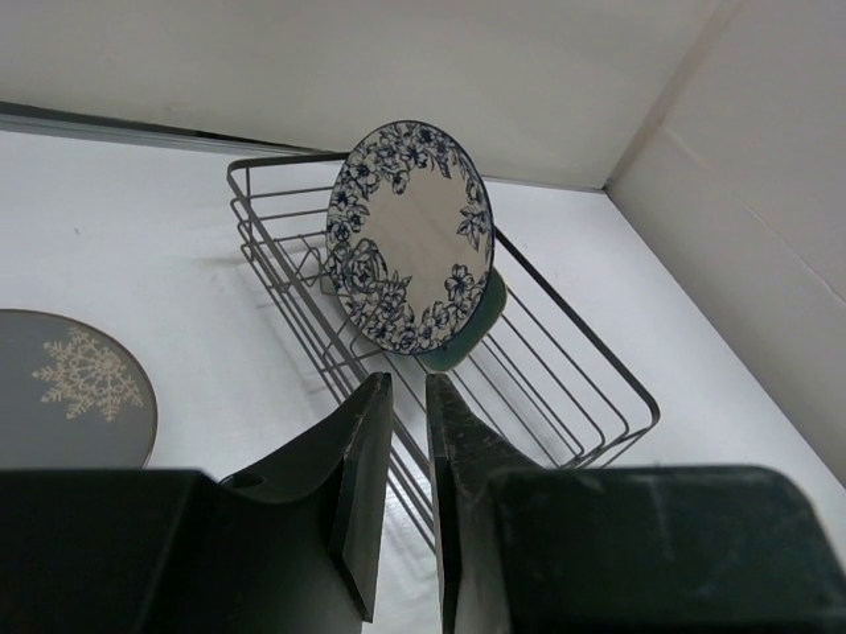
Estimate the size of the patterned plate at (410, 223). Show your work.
Real size ≈ 20.9 cm
Opposite edges: (410, 122), (410, 353)
Size in the image = 353 − 122 = 231 px
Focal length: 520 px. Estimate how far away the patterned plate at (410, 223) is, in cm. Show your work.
Distance from the camera = focal length × real size / size in the image = 520 × 20.9 / 231 = 47.0 cm
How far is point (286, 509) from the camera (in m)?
0.045
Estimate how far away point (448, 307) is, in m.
0.456
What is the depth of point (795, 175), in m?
0.762
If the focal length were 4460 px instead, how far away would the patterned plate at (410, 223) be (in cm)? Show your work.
Distance from the camera = focal length × real size / size in the image = 4460 × 20.9 / 231 = 403.5 cm
